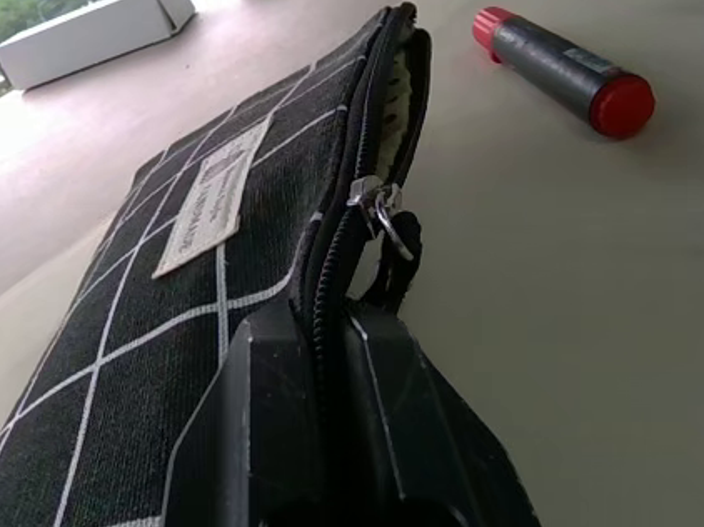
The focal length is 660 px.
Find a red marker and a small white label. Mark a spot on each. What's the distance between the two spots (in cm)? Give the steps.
Red marker: at (588, 84), depth ~ 16.7 cm
Small white label: at (206, 224), depth ~ 15.3 cm
Difference in the image plane ~ 10.4 cm
Depth difference = 16.7 - 15.3 = 1.4 cm
Distance = sqrt(difference in the image plane**2 + depth difference**2) = sqrt(10.4**2 + 1.4**2) = 10.5 cm
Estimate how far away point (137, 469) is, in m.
0.11
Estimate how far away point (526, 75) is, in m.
0.20
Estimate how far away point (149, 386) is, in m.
0.12
